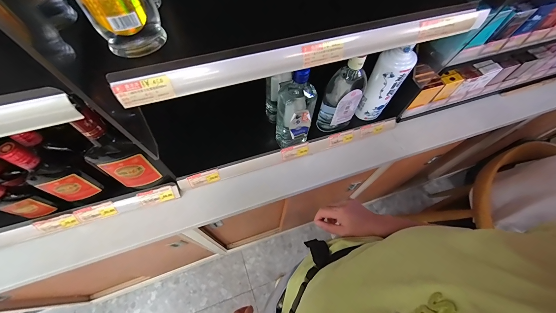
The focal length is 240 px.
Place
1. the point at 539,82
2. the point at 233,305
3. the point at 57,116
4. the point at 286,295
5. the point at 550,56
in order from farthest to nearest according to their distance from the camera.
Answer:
the point at 233,305 > the point at 539,82 > the point at 550,56 > the point at 286,295 > the point at 57,116

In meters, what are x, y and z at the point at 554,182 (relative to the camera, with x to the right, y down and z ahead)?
(0.761, 0.072, 0.660)

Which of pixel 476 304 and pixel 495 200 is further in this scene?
pixel 495 200

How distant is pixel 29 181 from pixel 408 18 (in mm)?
663

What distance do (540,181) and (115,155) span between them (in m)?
1.084

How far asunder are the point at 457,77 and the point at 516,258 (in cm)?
55.6

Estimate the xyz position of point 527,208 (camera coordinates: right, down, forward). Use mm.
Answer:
(722, 150, 694)

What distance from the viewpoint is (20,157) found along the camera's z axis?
0.357 meters

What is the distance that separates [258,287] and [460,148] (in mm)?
1248

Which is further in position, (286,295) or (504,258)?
(286,295)

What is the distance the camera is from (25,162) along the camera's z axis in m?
0.363

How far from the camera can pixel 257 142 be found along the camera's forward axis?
67.8 cm

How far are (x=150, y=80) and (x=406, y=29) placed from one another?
1.214 ft

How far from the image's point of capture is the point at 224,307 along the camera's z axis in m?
1.140

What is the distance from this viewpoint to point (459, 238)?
24.3 cm

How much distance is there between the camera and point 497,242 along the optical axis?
0.725 ft

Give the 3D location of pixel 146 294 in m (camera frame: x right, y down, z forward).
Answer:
(-0.630, 0.656, 1.144)

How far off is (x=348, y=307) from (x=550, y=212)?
76.2cm

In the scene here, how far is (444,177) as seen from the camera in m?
1.492

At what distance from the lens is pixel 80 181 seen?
0.441 m

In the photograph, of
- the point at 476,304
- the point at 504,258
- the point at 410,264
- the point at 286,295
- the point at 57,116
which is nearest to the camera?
the point at 476,304

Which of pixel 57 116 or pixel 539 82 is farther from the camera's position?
pixel 539 82

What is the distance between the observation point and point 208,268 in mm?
1203
